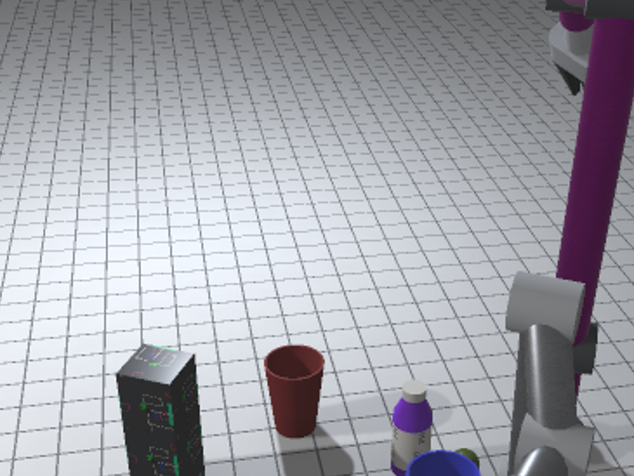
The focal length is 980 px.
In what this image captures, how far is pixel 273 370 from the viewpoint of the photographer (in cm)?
130.7

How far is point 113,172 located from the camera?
203.7 cm

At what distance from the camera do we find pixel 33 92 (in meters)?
2.430

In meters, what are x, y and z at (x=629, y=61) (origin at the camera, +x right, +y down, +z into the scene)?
(0.300, -0.169, 0.935)

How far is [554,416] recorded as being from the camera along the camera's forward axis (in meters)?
0.852

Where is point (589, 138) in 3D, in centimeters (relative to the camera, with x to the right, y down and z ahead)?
(27.9, -10.2, 99.5)

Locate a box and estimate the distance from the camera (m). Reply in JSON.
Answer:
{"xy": [162, 424], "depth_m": 1.133}

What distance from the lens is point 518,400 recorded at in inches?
37.84

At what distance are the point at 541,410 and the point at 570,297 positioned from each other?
0.104 m

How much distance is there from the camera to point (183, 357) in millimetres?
1147

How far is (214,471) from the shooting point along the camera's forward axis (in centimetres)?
125.2

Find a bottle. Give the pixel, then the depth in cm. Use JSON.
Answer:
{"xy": [410, 426], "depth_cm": 119.0}

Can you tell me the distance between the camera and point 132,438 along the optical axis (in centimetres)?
116.0
